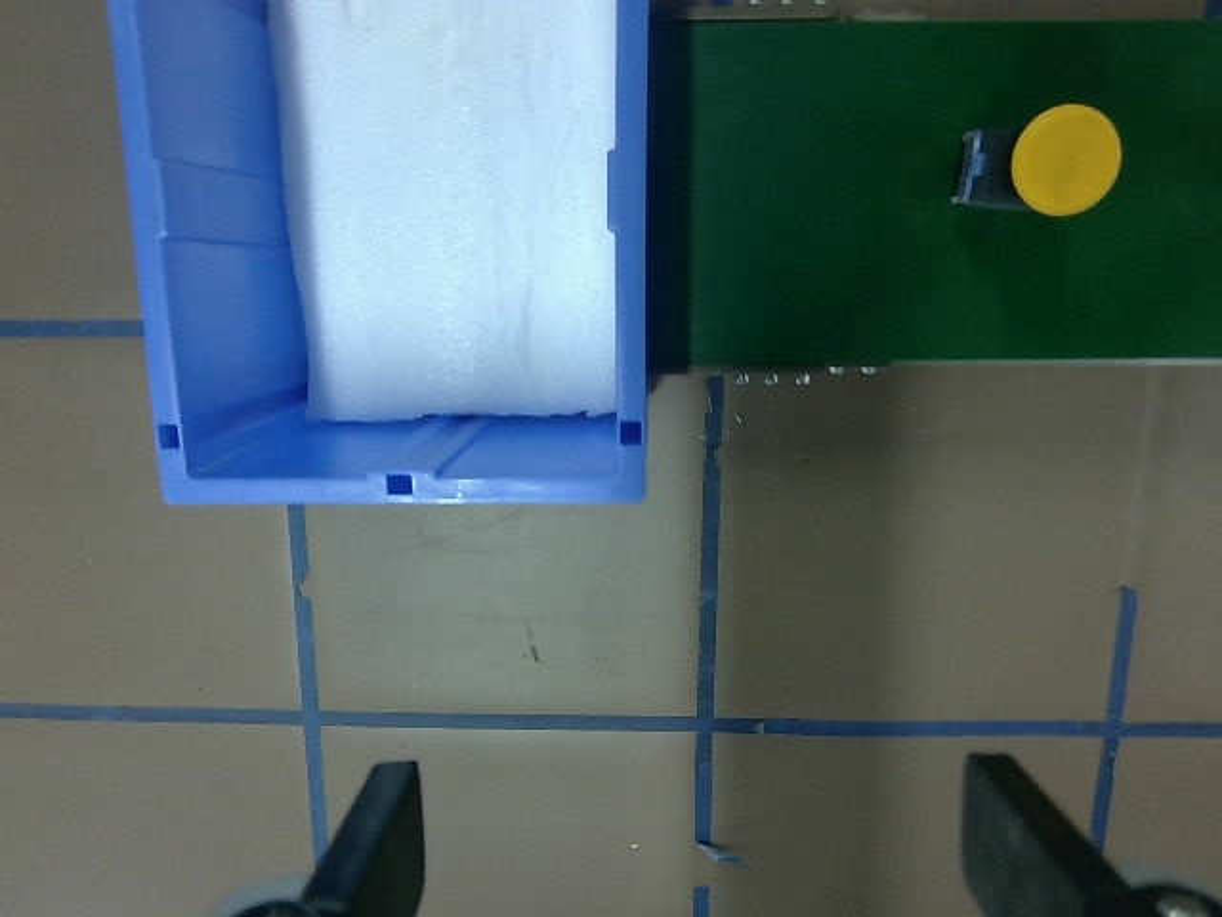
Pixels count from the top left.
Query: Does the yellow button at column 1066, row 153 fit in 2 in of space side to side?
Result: Yes
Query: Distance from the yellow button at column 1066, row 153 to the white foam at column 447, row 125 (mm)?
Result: Roughly 279 mm
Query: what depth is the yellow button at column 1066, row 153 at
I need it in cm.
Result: Roughly 33 cm
